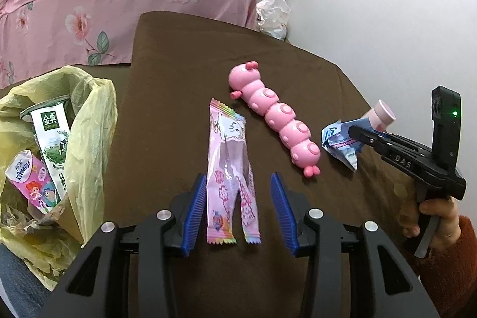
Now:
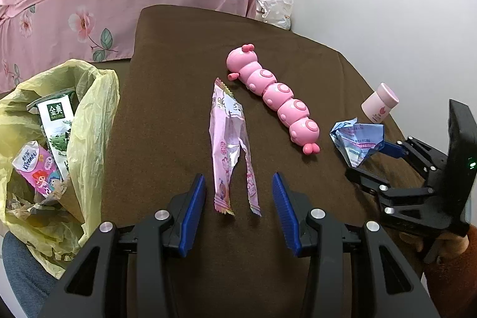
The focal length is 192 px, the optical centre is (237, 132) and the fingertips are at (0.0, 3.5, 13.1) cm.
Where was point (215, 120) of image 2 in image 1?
[210, 146]
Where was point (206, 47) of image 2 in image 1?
[207, 61]
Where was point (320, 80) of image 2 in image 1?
[319, 96]
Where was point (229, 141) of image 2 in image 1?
[225, 168]
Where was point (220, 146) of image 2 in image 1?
[215, 176]
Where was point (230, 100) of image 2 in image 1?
[227, 121]
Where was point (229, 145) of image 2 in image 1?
[226, 173]
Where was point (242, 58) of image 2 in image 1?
[245, 76]
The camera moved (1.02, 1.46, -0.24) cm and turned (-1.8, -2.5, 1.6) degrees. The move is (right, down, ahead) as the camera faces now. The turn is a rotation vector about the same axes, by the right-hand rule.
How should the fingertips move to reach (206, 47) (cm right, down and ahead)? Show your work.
Same point in image 1: (207, 61)
Lens distortion: small
With the camera's turn undone = (207, 61) rotated by (1.8, 2.5, -1.6) degrees = (213, 55)
Disparity in y = 55 - 47 = 8 px, too small to triangulate
Depth by eye ≈ 24.3 cm
Right of the camera ≈ -4.3 cm
Down from the camera ≈ -11.7 cm
Offset = (right, down, depth) - fingertips = (-4.3, -11.7, 24.3) - (0.0, 3.5, 13.1) = (-4.3, -15.2, 11.2) cm
Between the fingers? no
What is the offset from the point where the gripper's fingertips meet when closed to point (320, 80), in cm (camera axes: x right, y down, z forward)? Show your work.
Same point in image 1: (319, 96)
Lens distortion: small
With the camera's turn undone = (319, 96) rotated by (1.8, 2.5, -1.6) degrees = (329, 86)
Disparity in x = 329 - 320 = 9 px, too small to triangulate
Depth by eye ≈ 30.4 cm
Right of the camera ≈ 14.4 cm
Down from the camera ≈ -9.1 cm
Offset = (right, down, depth) - fingertips = (14.4, -9.1, 30.4) - (0.0, 3.5, 13.1) = (14.4, -12.6, 17.3) cm
Between the fingers? no
